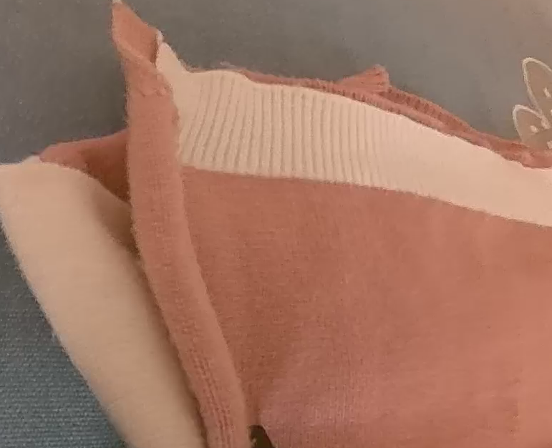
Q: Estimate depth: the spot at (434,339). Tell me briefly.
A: The distance between the lens and the spot at (434,339) is 171 mm.
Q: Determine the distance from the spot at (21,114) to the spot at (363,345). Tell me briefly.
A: Straight-line distance, the spot at (21,114) to the spot at (363,345): 136 mm.
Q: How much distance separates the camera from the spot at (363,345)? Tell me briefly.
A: In camera coordinates, the spot at (363,345) has a depth of 158 mm.
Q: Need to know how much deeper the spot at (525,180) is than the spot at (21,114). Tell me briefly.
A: The spot at (525,180) sits deeper in the scene than the spot at (21,114), by 77 mm.
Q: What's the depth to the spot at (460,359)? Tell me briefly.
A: The distance between the lens and the spot at (460,359) is 173 mm.
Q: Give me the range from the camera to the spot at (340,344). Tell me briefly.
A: The spot at (340,344) has a depth from the camera of 155 mm.
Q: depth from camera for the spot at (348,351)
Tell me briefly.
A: The distance from the camera to the spot at (348,351) is 155 mm.
